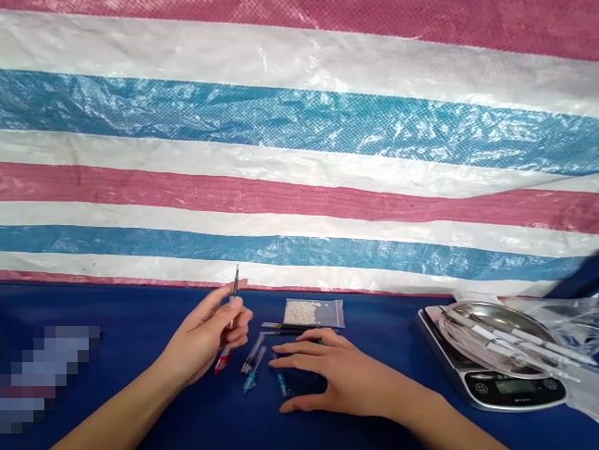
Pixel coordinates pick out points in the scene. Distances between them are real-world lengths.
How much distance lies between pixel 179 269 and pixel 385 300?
1.317 feet

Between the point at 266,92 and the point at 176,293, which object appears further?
the point at 176,293

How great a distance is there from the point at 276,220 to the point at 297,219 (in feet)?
0.111

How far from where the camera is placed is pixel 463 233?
47.3cm

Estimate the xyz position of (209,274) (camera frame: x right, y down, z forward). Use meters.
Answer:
(-0.167, 0.120, 0.516)

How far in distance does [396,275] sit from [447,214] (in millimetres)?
159

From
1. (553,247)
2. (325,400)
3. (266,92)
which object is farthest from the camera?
(553,247)

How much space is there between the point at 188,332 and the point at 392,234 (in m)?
0.359

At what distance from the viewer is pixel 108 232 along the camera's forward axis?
1.616ft

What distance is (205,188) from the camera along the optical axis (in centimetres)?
43.0

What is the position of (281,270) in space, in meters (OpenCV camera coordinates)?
(-0.033, 0.111, 0.520)

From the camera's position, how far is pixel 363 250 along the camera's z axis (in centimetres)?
50.3

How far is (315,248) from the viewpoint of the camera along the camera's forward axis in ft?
1.634

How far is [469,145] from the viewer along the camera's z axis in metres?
0.371

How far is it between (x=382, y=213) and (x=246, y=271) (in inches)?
10.62

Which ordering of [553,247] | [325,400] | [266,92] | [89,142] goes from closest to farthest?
[325,400], [266,92], [89,142], [553,247]

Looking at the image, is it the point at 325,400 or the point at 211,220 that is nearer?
the point at 325,400

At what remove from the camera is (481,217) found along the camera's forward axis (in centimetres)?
45.4

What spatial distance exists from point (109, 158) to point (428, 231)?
1.600 ft

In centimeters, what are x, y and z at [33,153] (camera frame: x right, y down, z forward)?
(-36.1, -12.6, 41.0)

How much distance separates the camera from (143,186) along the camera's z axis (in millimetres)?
443

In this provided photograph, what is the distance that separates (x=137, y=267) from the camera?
521 millimetres

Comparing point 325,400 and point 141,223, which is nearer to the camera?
point 325,400
